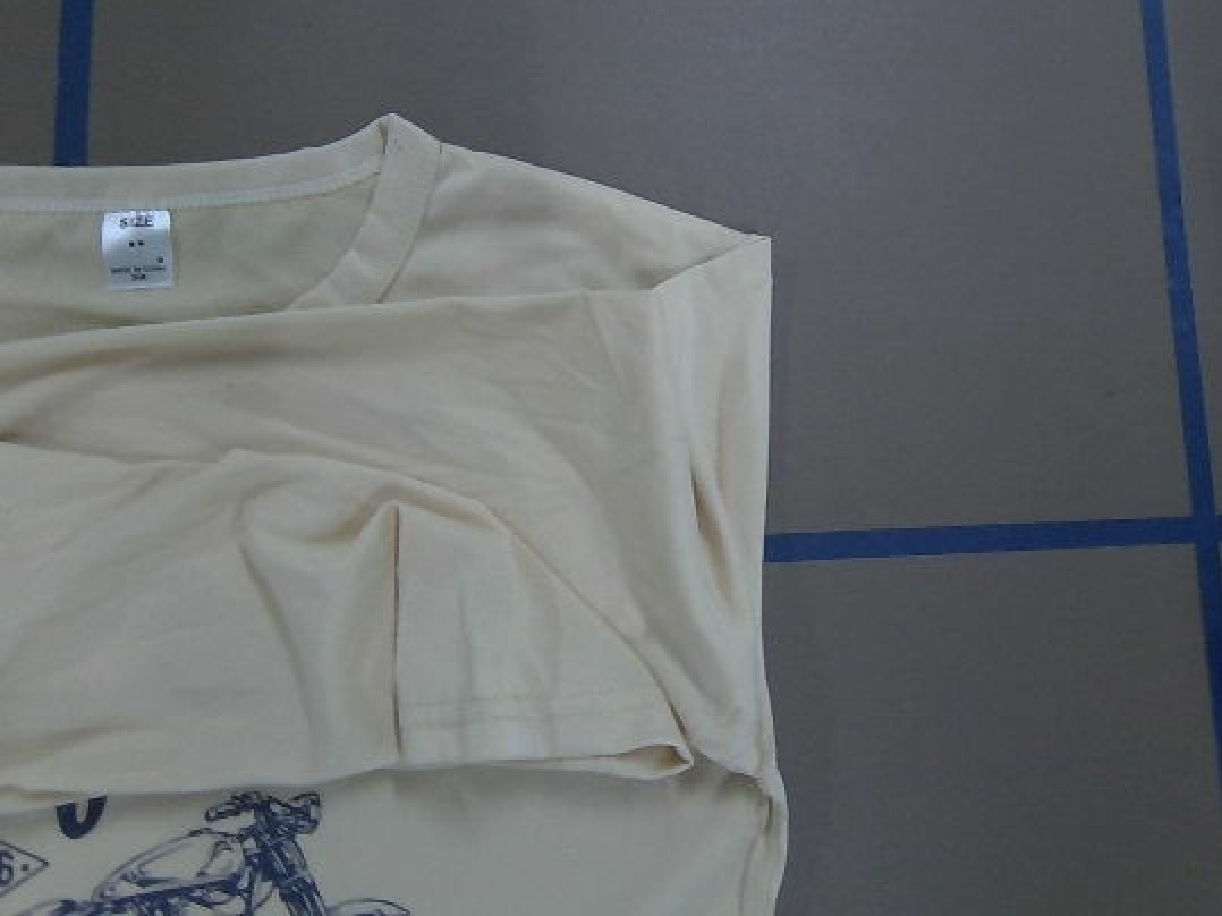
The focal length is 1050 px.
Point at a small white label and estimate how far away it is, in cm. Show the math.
Position in the image: (139, 234)
Edge pixels: (134, 212), (139, 289)
Apparent size = sqrt((139 - 134)^2 + (289 - 212)^2) = 77 px
Physical size: about 2.6 cm
Distance = focal length * physical size / apparent size = 1050 * 2.6 / 77 = 35.5 cm
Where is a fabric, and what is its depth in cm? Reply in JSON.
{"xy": [386, 502], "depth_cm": 34.8}
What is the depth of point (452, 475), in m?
0.35
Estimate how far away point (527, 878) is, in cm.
33.5
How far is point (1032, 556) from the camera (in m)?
0.38
